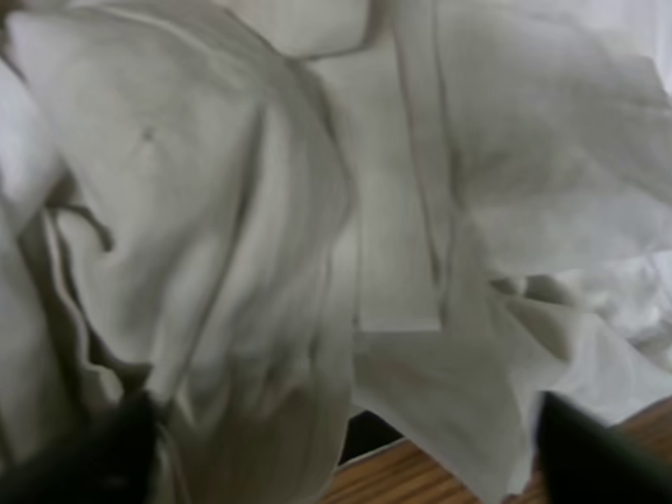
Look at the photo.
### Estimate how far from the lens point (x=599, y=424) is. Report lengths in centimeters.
7.5

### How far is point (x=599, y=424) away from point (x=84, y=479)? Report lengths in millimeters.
85

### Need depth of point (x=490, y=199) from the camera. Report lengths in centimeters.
14.1

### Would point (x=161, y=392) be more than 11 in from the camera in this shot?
No.

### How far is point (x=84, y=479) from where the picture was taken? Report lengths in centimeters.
7.2

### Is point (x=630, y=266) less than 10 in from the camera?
Yes.

